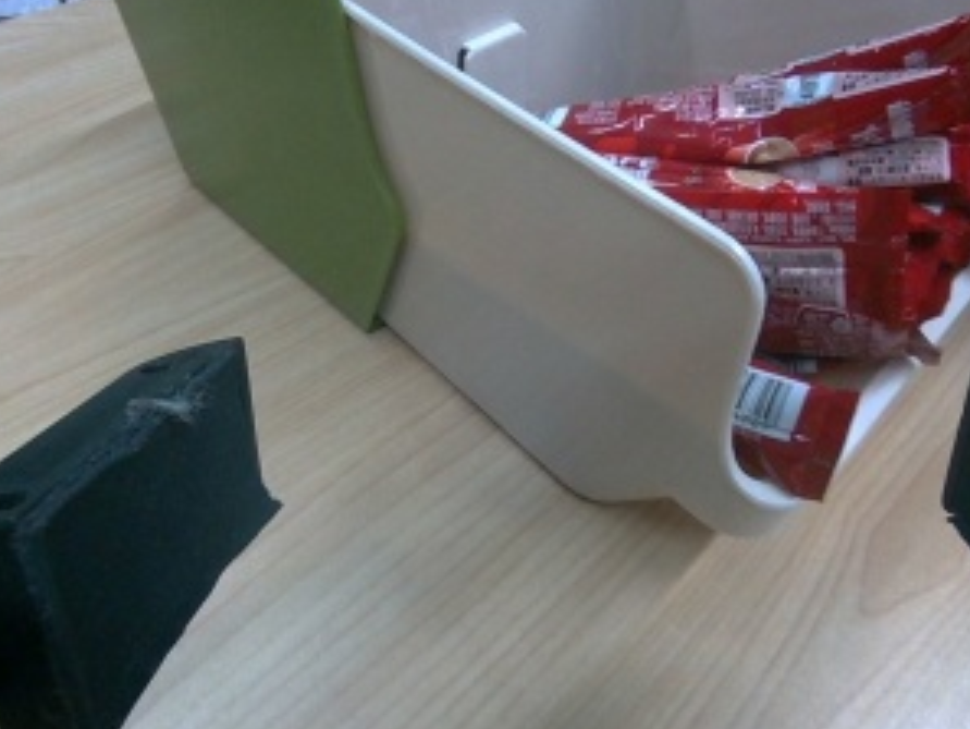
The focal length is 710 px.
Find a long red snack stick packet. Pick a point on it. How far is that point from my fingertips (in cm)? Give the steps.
Where the fingertips would meet: pixel (596, 394), depth ≈ 11.4 cm
Long red snack stick packet: pixel (792, 416), depth ≈ 13.1 cm
Forward = object depth − fingertip depth = 13.1 − 11.4 = 1.7 cm
Right of the fingertips ≈ 3.8 cm
Down from the fingertips ≈ 0.5 cm
Straight-line distance = √(forward² + right² + down²) = √(1.7² + 3.8² + 0.5²) = 4.2 cm
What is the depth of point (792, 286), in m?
0.155
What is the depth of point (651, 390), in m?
0.142
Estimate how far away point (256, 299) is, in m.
0.250
